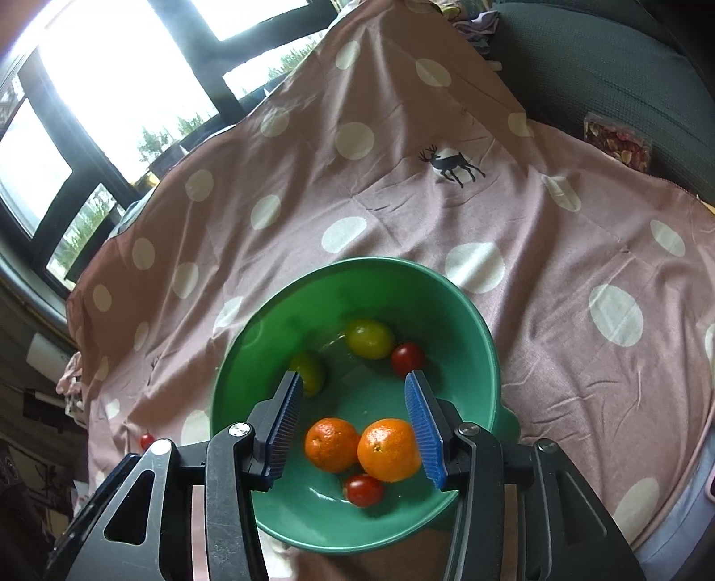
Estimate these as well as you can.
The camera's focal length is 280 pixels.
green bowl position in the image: <250, 357>
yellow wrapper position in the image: Not in this picture
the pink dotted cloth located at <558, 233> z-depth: 24.2 cm
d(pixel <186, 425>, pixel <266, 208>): 36.5 cm
